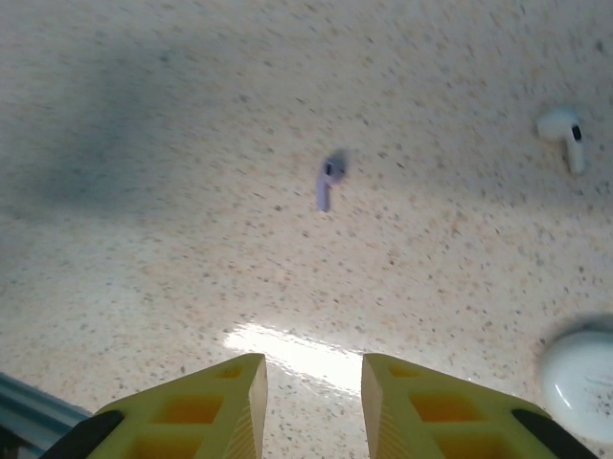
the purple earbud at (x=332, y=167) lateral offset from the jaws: Right by 1.2 centimeters
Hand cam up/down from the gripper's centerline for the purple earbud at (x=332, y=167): Up
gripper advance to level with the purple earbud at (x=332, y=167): 13.4 centimeters
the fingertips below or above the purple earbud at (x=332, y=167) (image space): Below
